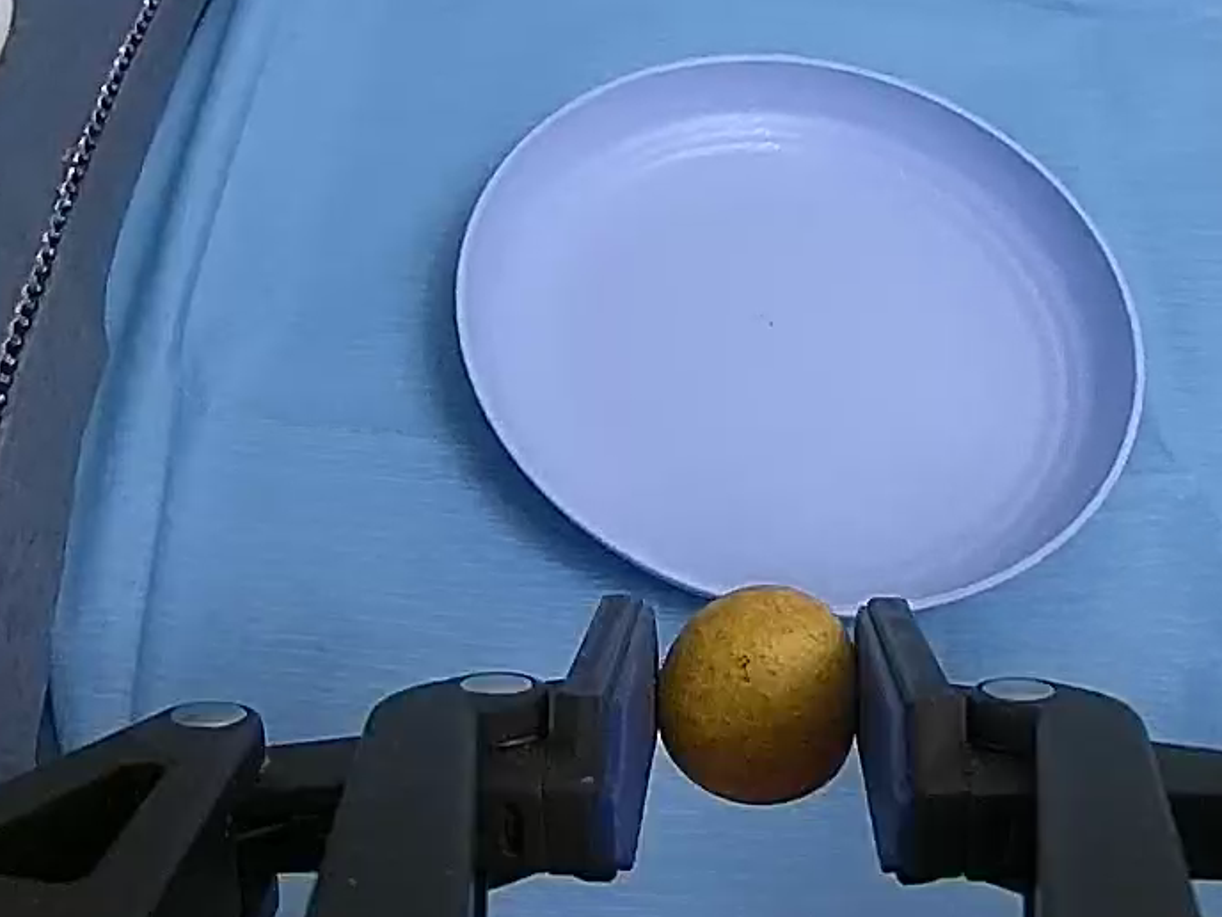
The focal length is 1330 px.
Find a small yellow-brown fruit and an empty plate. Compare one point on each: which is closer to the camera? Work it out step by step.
Small yellow-brown fruit: pixel (759, 692), depth ≈ 12.6 cm
Empty plate: pixel (801, 350), depth ≈ 38.8 cm
Comparison: 12.6 < 38.8
Closer to the camera: small yellow-brown fruit
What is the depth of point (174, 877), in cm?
7.0
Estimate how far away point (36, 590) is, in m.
0.284
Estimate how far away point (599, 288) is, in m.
0.387
